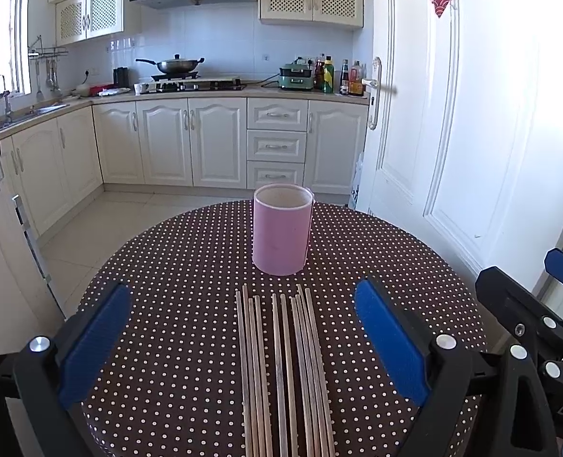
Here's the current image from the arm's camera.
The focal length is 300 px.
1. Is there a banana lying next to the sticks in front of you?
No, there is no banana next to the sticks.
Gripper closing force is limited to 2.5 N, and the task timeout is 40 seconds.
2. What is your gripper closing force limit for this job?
2.5 N
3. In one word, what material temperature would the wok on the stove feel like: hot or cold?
Unknown
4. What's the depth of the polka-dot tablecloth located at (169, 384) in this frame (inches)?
9.6 inches.
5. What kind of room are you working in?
I'm in a kitchen with white cabinets.
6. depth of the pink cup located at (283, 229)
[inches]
14.1 inches.
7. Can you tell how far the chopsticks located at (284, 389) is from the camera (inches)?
10.1 inches.
